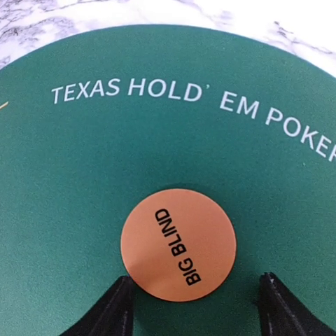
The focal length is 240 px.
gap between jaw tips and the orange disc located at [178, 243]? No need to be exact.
2 cm
